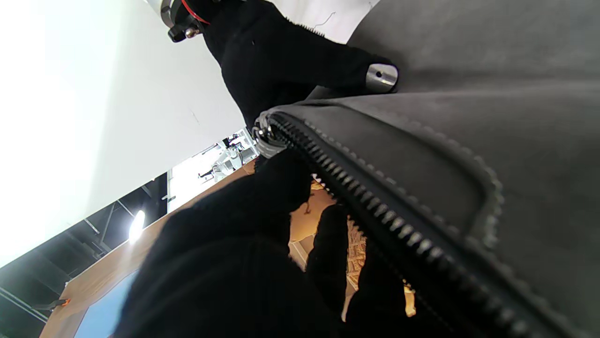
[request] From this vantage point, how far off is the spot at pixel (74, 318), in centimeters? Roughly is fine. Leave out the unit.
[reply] 91
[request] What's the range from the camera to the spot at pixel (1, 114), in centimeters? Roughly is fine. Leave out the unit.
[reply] 85
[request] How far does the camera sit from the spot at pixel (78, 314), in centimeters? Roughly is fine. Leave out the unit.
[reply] 92
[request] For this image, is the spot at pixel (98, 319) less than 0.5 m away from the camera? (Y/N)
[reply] N
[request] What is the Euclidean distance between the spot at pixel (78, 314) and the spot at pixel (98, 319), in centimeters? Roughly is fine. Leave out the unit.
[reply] 16
